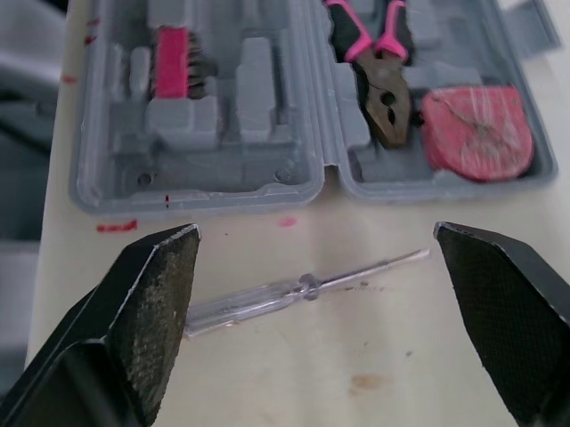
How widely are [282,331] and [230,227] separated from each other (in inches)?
2.26

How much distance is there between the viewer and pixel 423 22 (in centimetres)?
21.0

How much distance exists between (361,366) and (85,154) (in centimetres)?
16.6

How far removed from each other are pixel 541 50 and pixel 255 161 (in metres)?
0.179

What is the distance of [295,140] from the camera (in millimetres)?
182

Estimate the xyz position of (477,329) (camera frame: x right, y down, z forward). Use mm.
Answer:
(45, 27, 80)

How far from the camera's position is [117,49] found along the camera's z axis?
0.190 meters

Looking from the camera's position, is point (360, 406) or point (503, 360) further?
point (360, 406)

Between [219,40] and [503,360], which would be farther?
[219,40]

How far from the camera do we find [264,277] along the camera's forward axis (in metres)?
0.172

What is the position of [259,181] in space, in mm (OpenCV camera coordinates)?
(-13, -16, 180)

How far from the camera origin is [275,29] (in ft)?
0.672

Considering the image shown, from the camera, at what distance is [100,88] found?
0.180 meters

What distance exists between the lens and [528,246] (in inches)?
2.90

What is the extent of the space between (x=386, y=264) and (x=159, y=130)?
0.134 m

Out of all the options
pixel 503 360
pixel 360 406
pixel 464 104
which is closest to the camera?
pixel 503 360

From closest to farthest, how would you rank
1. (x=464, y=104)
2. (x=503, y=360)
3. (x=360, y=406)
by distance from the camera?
1. (x=503, y=360)
2. (x=360, y=406)
3. (x=464, y=104)

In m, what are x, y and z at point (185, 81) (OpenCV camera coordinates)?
(-0.053, -0.069, 0.183)

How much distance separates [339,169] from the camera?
173 mm

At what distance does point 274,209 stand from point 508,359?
11.6cm

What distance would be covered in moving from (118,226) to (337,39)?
159 mm

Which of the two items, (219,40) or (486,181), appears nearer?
(486,181)

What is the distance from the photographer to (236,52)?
204 millimetres
